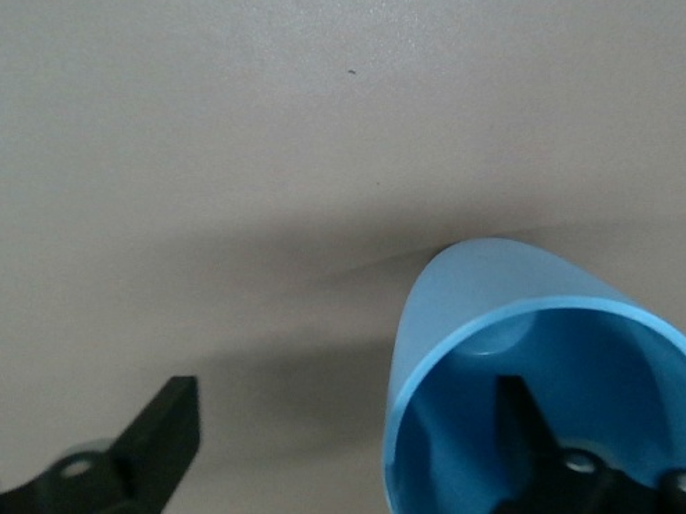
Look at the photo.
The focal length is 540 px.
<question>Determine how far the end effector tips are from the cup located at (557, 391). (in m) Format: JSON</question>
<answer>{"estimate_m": 0.073}</answer>
